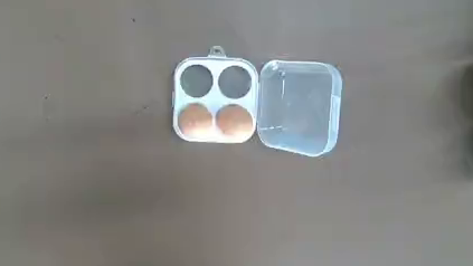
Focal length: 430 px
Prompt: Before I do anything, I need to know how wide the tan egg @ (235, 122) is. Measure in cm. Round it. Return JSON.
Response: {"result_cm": 5}

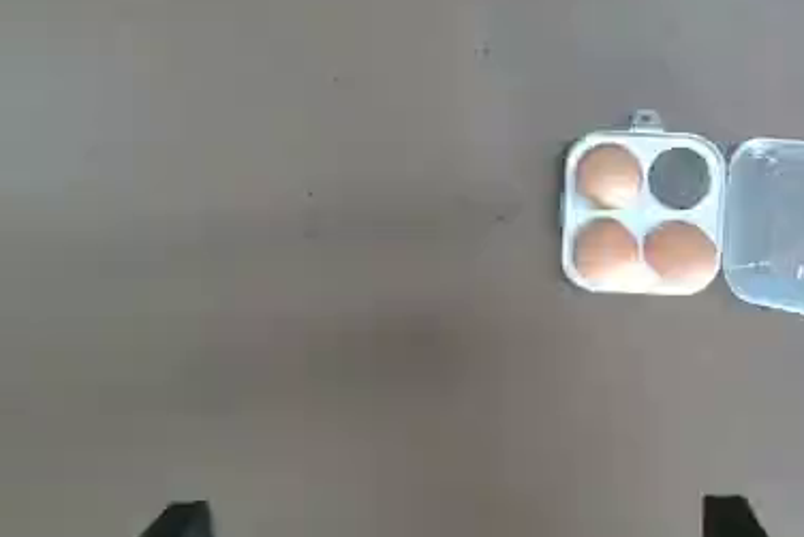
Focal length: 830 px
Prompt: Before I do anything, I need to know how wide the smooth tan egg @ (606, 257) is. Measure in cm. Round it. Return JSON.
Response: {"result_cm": 4}

